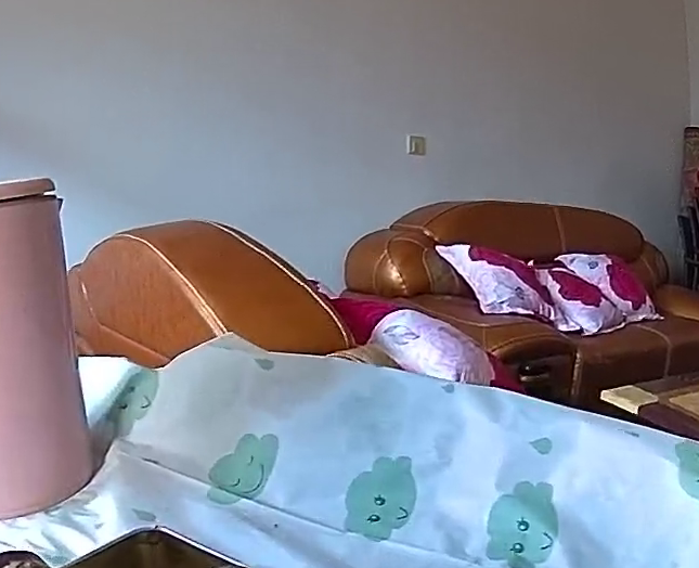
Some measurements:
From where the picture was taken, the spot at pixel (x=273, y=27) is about 2.63 m away.
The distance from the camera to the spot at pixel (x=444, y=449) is 0.42 m.
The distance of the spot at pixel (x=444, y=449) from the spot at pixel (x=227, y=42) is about 2.43 m.
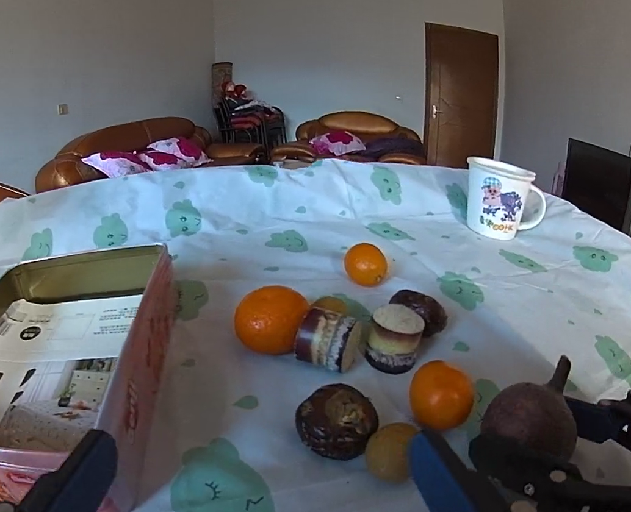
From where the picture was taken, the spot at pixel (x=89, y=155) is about 2.30 m away.
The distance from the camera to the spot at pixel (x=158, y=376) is 0.19 m.
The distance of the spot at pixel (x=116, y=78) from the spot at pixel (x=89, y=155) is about 1.03 m.
